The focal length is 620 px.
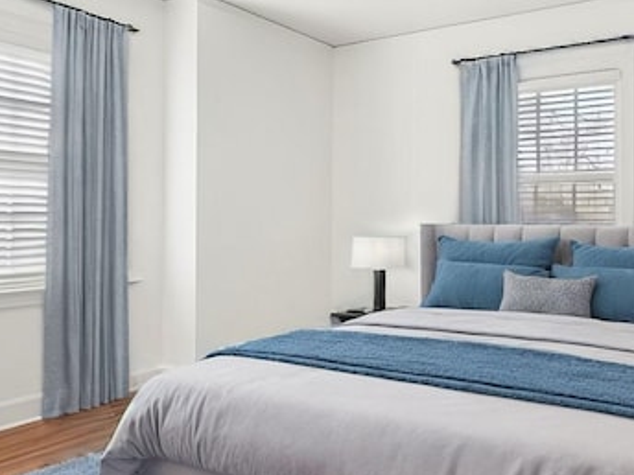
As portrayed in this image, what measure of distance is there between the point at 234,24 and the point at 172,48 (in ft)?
1.54

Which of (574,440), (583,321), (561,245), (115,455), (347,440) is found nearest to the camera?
(574,440)

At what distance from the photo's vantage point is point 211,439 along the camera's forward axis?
2267mm

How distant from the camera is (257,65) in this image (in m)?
4.72

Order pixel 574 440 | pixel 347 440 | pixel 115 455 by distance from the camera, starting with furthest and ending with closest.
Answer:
pixel 115 455 → pixel 347 440 → pixel 574 440

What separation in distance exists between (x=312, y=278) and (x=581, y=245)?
7.63 ft

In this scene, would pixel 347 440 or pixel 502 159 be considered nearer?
pixel 347 440

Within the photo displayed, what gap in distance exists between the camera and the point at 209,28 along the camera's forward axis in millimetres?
4381

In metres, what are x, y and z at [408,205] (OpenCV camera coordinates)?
(0.74, -0.26, 4.91)

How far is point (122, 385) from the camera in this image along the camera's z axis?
4177mm

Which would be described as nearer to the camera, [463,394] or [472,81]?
[463,394]

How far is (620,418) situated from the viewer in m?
1.71

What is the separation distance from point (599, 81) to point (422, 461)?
3.17 meters

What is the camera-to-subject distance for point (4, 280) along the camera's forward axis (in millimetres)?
3745

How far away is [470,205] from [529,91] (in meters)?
0.92

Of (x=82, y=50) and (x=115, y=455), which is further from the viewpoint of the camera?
(x=82, y=50)

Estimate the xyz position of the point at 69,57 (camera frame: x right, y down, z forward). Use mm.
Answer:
(-1416, -1051, 3888)

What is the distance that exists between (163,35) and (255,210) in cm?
136

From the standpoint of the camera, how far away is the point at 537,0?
13.2ft

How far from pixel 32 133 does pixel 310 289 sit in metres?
2.32

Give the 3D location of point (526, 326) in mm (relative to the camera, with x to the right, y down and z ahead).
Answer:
(1035, 443, 2951)

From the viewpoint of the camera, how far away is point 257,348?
2749 mm

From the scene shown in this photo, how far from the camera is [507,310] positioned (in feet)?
11.2
